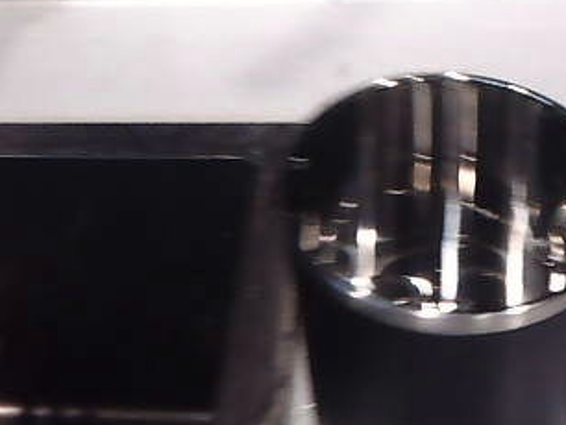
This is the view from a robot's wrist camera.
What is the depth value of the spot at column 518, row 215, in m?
0.234 m
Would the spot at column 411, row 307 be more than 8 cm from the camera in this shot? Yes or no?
yes
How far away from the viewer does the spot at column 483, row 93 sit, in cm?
22.7 cm
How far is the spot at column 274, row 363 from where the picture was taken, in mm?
301 mm
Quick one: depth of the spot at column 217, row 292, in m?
0.421 m
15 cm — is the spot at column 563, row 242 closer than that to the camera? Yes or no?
no
